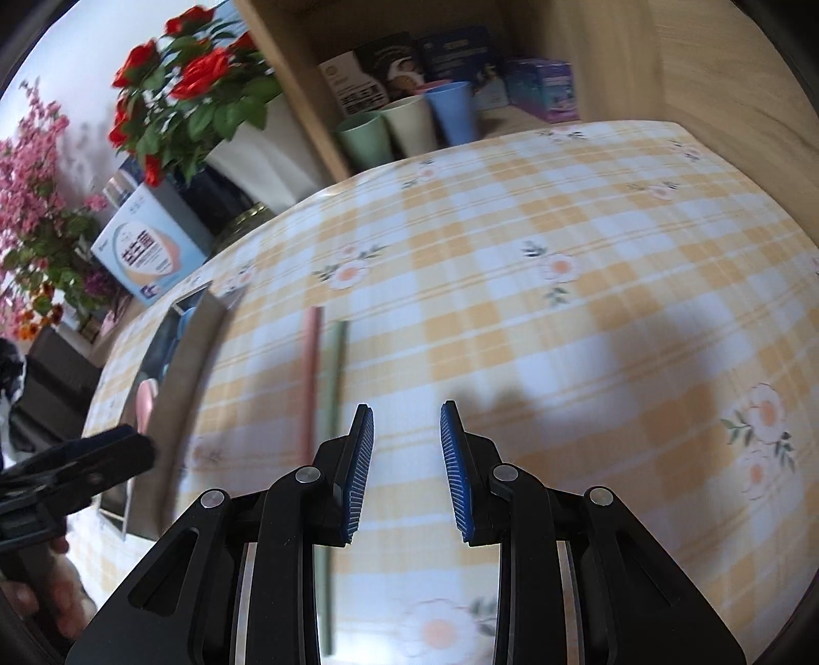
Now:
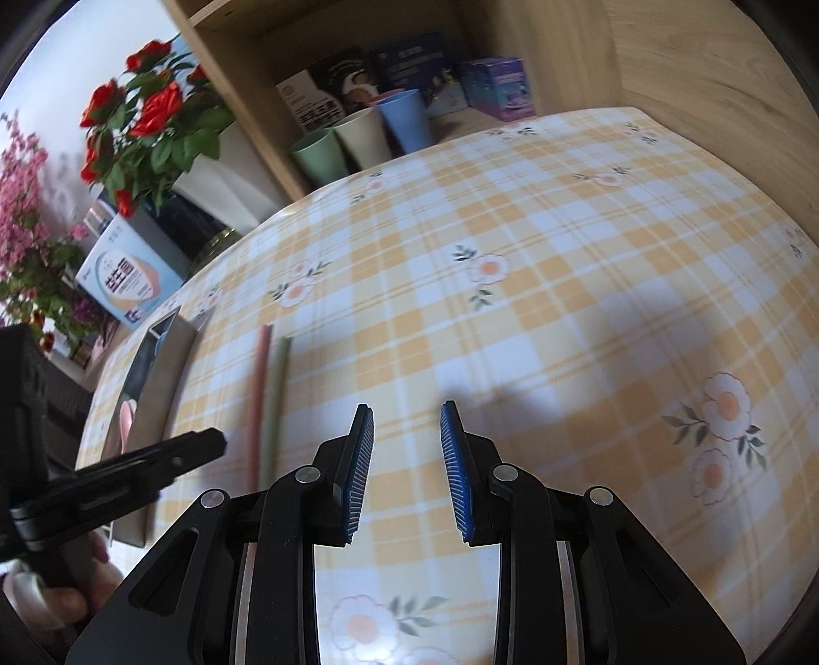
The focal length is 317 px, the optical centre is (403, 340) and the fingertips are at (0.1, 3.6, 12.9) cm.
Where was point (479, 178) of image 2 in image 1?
[537, 177]
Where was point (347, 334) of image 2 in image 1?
[415, 322]
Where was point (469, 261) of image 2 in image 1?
[538, 258]
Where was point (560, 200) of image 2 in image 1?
[618, 208]
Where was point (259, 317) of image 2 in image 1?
[305, 298]
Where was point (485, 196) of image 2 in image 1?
[547, 195]
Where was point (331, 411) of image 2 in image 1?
[398, 402]
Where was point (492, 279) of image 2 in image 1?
[565, 278]
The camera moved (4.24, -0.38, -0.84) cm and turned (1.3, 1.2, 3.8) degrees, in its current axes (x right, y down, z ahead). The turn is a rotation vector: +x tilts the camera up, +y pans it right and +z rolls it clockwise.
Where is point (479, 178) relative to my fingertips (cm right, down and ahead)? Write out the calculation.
In image 1: (537, 177)
Lens distortion: too large to triangulate
Depth by eye ≈ 28.7 cm
Right of the camera ≈ 7.7 cm
Down from the camera ≈ -16.5 cm
From the fingertips = (right, down, depth) - fingertips = (7.7, -16.5, 28.7) - (0.1, 3.6, 12.9) = (7.6, -20.1, 15.8) cm
Between the fingers? no
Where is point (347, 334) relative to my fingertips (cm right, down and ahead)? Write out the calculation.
In image 1: (415, 322)
Lens distortion: small
Without the rotation = (415, 322) rotated by (-1.3, -1.2, -3.8) degrees = (407, 329)
Shift in x = 407 - 347 = 60 px
Pixels from centre = 407 - 403 = 4 px
Depth = (focal length * move right - pixels from centre * move ahead) / shift = (317 * 4.24 - 4 * (-0.84)) / 60 = (1344.08 - (-3.36)) / 60 = 1347.44 / 60 = 22.5 cm
Right of the camera = (x - centre x) * depth / focal length = (347 - 403) * 22.5 / 317 = -4.0 cm
Down from the camera = (y - centre y) * depth / focal length = (334 - 340) * 22.5 / 317 = -0.4 cm
From the fingertips = (right, down, depth) - fingertips = (-4.0, -0.4, 22.5) - (0.1, 3.6, 12.9) = (-4.1, -4.0, 9.6) cm
Between the fingers? no
